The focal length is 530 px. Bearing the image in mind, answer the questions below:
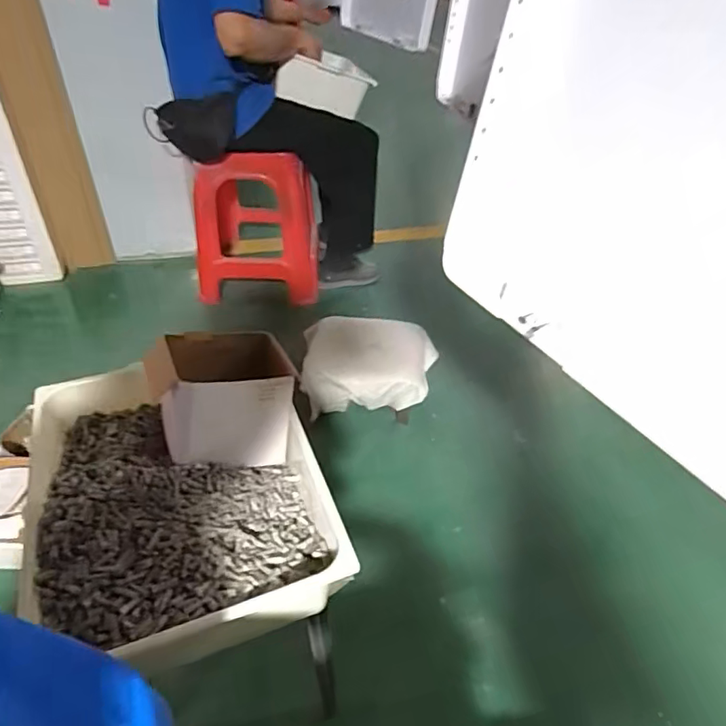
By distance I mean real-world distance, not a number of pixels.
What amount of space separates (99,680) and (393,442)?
98.0cm

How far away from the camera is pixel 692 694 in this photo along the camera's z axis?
77.7 cm

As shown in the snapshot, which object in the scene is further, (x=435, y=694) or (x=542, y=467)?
(x=542, y=467)

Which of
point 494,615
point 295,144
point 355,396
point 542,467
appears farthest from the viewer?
point 295,144

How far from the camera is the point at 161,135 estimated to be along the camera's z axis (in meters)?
1.373

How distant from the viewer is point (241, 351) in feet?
2.139

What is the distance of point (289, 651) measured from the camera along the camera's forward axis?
2.755 ft

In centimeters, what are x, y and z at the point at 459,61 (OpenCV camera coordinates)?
(16.3, -50.8, 89.4)

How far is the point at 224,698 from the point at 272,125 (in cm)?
124.9

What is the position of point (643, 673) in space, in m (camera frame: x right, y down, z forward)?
(0.433, 0.479, 0.818)

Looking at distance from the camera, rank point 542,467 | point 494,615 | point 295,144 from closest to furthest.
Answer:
point 494,615 < point 542,467 < point 295,144

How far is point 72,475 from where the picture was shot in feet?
1.811

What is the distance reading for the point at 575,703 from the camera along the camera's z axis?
2.688 ft

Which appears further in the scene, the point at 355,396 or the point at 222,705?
the point at 355,396

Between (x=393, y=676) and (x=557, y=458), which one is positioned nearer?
(x=393, y=676)

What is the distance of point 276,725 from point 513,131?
858 mm

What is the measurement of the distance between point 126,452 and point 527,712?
28.57 inches

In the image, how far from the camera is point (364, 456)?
1177mm

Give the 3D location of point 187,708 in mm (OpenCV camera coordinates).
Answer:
(-261, 514, 789)

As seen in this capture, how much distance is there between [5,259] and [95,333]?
0.342m

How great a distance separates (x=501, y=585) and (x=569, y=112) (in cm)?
82.6

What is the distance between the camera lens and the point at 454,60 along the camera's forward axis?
0.854 meters

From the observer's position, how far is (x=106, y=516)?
1.644 feet
